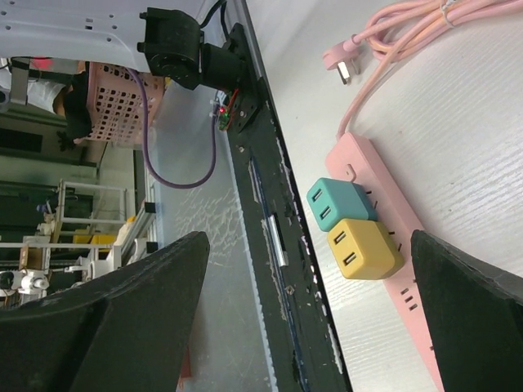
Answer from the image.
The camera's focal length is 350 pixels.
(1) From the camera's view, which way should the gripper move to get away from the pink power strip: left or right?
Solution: Left
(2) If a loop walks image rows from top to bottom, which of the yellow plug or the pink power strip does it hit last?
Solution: The yellow plug
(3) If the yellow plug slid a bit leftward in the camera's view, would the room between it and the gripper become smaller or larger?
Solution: Smaller
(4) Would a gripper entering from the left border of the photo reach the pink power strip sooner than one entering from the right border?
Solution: No
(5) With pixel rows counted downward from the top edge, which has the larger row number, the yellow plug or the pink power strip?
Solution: The yellow plug
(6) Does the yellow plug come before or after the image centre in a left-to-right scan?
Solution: After
